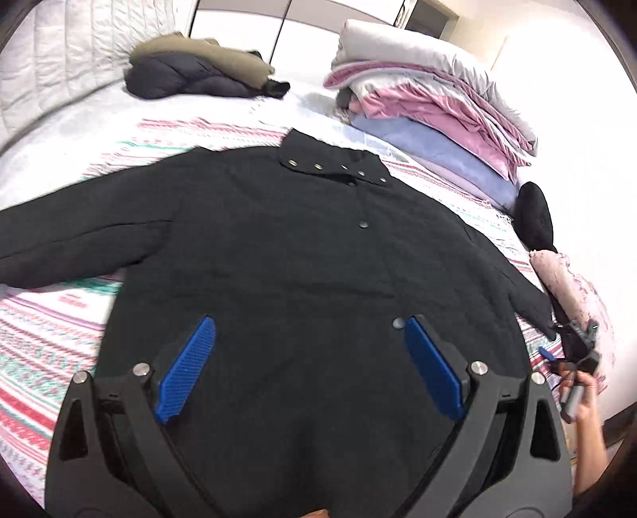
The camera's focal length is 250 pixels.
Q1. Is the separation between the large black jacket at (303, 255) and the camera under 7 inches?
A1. no

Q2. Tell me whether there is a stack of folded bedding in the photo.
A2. Yes, a stack of folded bedding sits at the upper right.

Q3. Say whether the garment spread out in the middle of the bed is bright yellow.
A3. No, it's black.

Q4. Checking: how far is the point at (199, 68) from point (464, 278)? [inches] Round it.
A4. 34

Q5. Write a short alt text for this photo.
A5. A black button-up jacket lies spread out on a bed with a patterned cover, in front of a gripper with blue pads.

